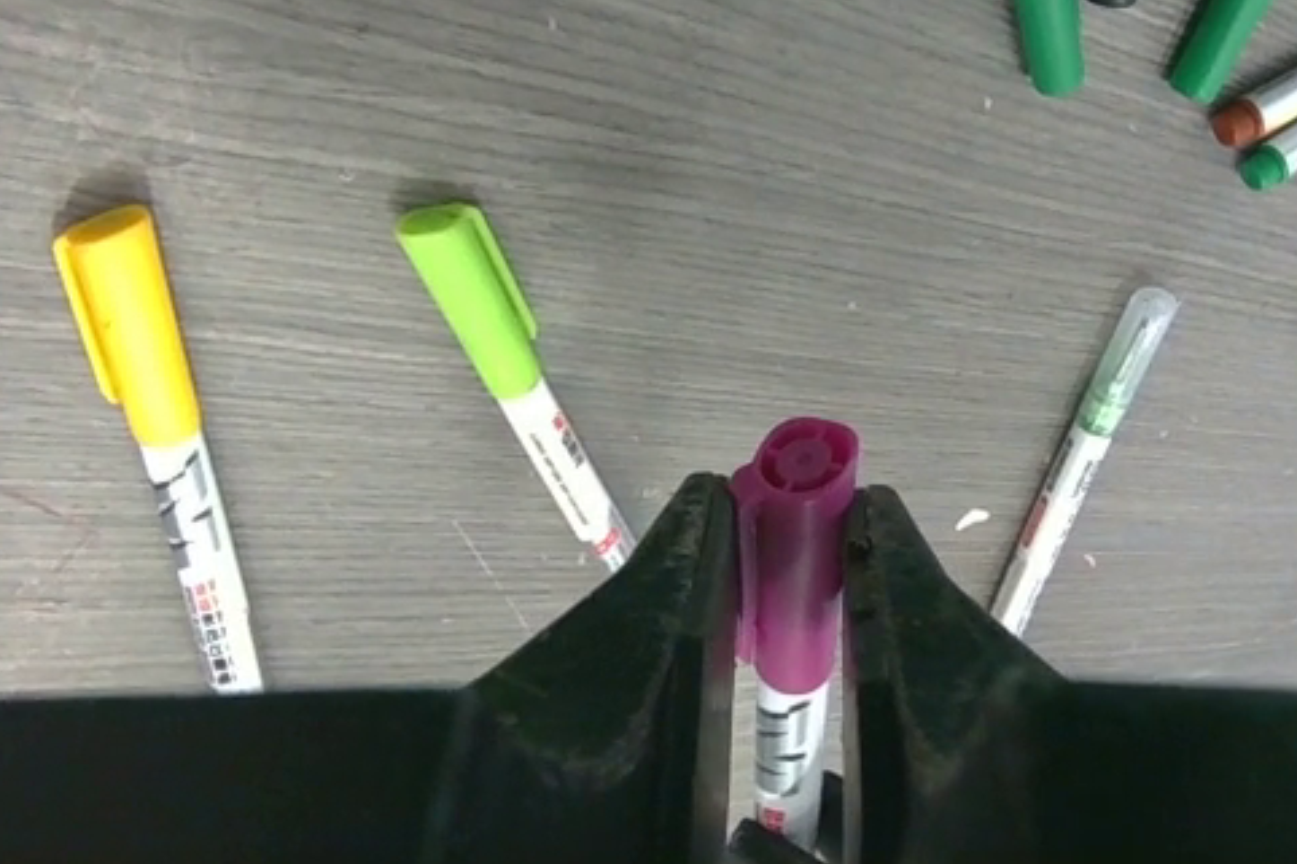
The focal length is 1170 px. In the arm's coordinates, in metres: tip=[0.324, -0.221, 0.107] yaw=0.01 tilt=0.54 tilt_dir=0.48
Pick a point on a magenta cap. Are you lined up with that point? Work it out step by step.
Magenta cap: pixel (795, 483)
Going straight down, the gripper lands at: (550, 200)
Error right in the image ≈ -0.004 m
Error up in the image ≈ 0.016 m (measured in the arm's xy plane; from this camera angle, the point appears below the landing spot)
Image right, in the arm's axes = (cos(yaw), sin(yaw)) = (cos(0.01), sin(0.01)) = (1.000, 0.010)
Image up, in the arm's axes = (-sin(yaw), cos(yaw)) = (-0.010, 1.000)
Move = error right × image right + error up × image up = -0.004 × (1.000, 0.010) + 0.016 × (-0.010, 1.000) = (-0.004, 0.016) m
Goal = tip + move = (0.324, -0.221) + (-0.004, 0.016) = (0.320, -0.205) m
Length of the move = √((-0.004)² + 0.016²) = 0.016 m
Lined up (within 0.02 m)? 0.016 < 0.02, so yes
